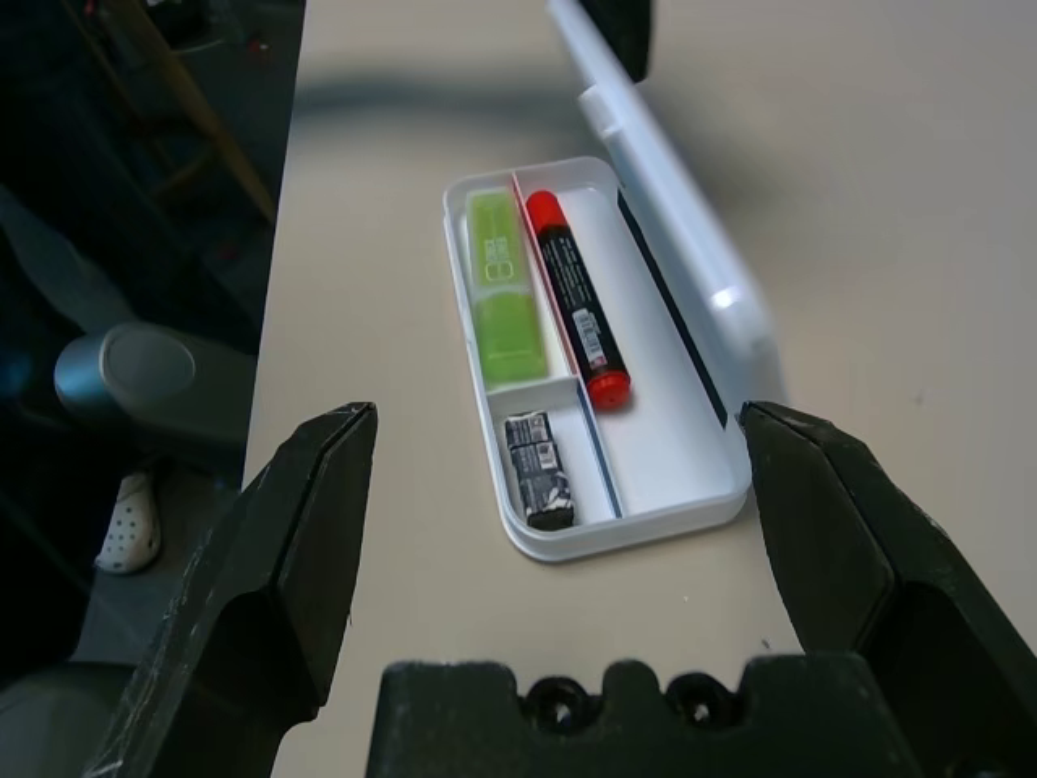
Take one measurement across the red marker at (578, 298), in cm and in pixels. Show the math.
Actual span ≈ 1.6 cm
Edges: (558, 307), (596, 292)
Apparent span = √((596 − 558)² + (307 − 292)²) = 41 px
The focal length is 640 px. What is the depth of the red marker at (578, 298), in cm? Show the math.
Depth = focal length × actual span / apparent span = 640 × 1.6 / 41 = 25.0 cm
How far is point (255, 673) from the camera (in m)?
0.081
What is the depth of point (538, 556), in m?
0.208
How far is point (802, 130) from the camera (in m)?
0.334
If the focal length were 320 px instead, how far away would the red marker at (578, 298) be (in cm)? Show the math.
Depth = focal length × actual span / apparent span = 320 × 1.6 / 41 = 12.5 cm
